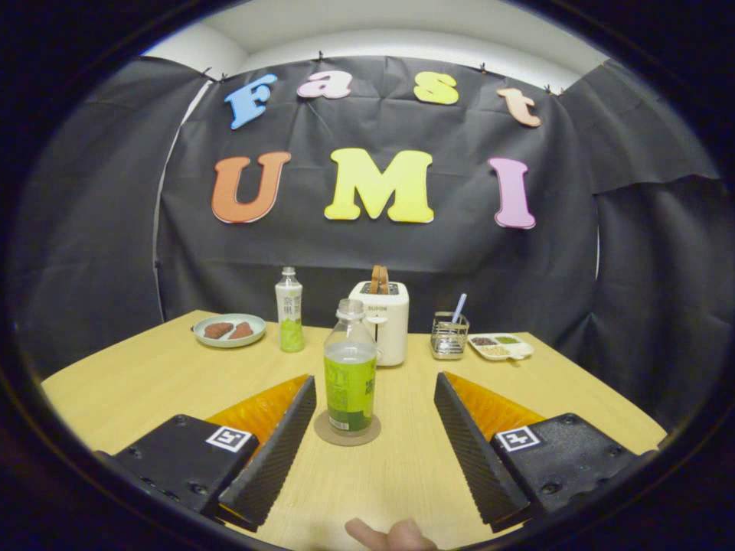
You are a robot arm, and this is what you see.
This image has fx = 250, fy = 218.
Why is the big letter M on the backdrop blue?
The big letter M is actually yellow, not blue.
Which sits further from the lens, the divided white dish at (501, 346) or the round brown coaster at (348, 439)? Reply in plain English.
Looks like the divided white dish.
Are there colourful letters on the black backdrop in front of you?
Yes, there are
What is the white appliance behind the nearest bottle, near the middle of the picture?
A toaster
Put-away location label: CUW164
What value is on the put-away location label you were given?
The put-away location label says CUW164.
